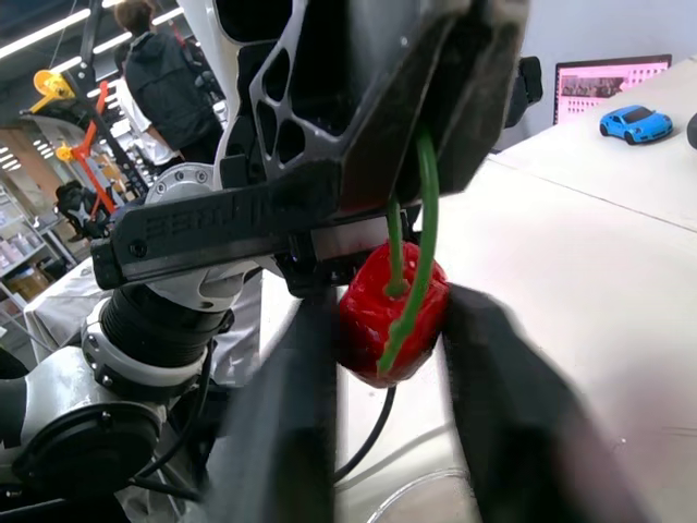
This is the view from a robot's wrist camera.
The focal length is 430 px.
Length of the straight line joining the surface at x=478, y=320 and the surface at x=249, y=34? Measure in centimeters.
9.9
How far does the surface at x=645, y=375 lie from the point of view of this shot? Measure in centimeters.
24.2
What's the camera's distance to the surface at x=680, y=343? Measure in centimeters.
24.8
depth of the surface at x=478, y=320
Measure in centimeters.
7.3
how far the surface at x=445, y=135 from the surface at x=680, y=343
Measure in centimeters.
27.1
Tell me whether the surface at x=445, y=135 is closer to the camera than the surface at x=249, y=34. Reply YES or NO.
YES
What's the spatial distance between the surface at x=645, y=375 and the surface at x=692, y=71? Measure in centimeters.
55.7
